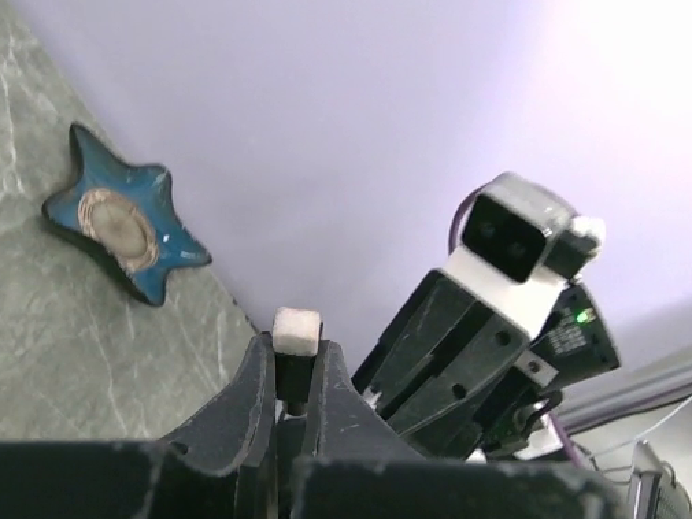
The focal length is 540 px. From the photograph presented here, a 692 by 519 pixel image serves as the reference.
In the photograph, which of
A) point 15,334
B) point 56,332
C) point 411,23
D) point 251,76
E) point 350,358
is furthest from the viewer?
point 350,358

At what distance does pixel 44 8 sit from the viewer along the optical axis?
67.8cm

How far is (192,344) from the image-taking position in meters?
0.617

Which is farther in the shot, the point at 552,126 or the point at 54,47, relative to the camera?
the point at 54,47

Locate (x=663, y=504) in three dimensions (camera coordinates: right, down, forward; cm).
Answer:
(36.2, 27.9, 60.4)

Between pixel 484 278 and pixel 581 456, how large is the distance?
1.983 feet

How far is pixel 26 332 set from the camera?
1.457 feet

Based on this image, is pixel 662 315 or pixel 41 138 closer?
pixel 41 138

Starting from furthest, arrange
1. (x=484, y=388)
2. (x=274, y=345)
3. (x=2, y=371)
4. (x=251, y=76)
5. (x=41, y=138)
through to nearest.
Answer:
(x=251, y=76), (x=41, y=138), (x=2, y=371), (x=484, y=388), (x=274, y=345)

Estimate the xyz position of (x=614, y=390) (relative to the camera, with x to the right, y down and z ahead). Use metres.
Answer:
(0.357, 0.176, 0.715)

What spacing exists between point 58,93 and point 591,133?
2.065ft

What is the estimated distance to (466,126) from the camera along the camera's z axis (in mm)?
652

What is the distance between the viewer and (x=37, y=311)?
1.519ft

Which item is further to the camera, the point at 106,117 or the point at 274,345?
the point at 106,117

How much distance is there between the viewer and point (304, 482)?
0.033 metres

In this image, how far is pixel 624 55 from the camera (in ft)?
1.973

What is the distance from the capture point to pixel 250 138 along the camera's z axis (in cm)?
70.0

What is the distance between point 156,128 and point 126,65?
8.5 cm

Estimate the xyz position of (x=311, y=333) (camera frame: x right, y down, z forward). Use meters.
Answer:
(-0.008, 0.018, 0.130)

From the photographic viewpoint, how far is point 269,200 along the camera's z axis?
28.61 inches

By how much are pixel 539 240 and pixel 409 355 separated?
0.264 feet

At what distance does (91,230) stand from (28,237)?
7.0 cm

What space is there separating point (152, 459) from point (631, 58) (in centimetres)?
69.1
